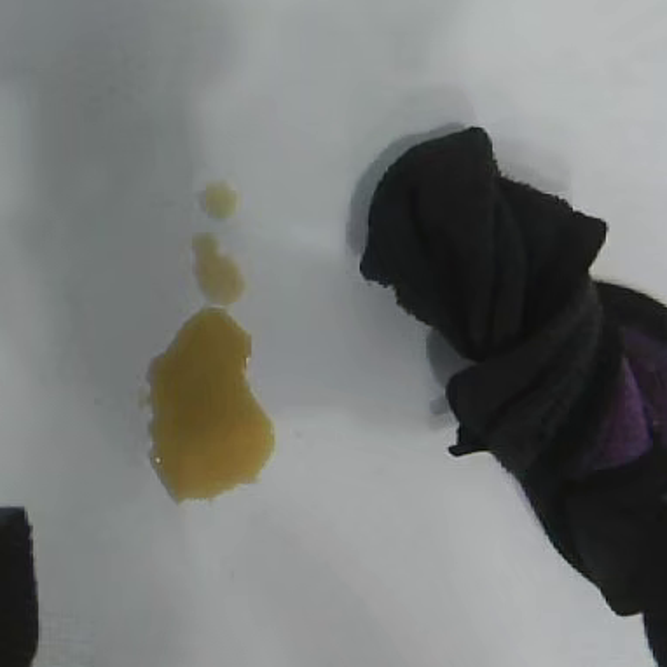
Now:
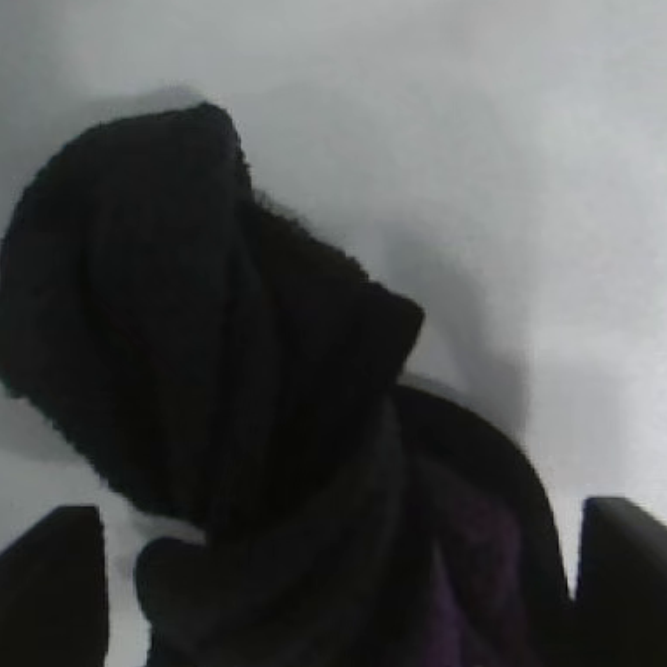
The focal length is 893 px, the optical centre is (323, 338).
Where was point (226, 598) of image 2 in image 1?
[504, 386]
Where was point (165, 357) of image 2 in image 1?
[466, 254]
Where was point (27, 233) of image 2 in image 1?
[383, 204]
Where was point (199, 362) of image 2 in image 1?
[485, 255]
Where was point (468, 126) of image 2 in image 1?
[633, 126]
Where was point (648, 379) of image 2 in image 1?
out of view
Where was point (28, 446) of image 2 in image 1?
[374, 340]
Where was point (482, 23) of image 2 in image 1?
[637, 65]
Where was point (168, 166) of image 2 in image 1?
[462, 157]
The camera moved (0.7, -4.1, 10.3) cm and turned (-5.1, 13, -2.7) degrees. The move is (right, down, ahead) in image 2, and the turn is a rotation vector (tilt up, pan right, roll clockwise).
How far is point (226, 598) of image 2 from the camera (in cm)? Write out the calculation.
Same point in image 1: (504, 386)
Lens distortion: small
With the camera's turn undone = (504, 386) rotated by (5.1, -13, 2.7) degrees = (298, 310)
Shift in y = 310 − 598 = -288 px
Pixels from centre = 310 − 338 = -28 px
Depth = (focal length × move down − pixels from centre × move ahead) ÷ shift = (893 × (-4.1) − (-28) × 10.3) ÷ (-288) = (-3661.3 − (-288.4)) ÷ (-288) = -3372.9 ÷ (-288) = 11.7 cm
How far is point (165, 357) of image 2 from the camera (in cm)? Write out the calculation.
Same point in image 1: (466, 254)
Lens distortion: small
With the camera's turn undone = (466, 254) rotated by (5.1, -13, 2.7) degrees = (268, 176)
Shift in y = 176 − 357 = -181 px
Pixels from centre = 176 − 338 = -162 px
Depth = (focal length × move down − pixels from centre × move ahead) ÷ shift = (893 × (-4.1) − (-162) × 10.3) ÷ (-181) = (-3661.3 − (-1668.6)) ÷ (-181) = -1992.7 ÷ (-181) = 11.0 cm
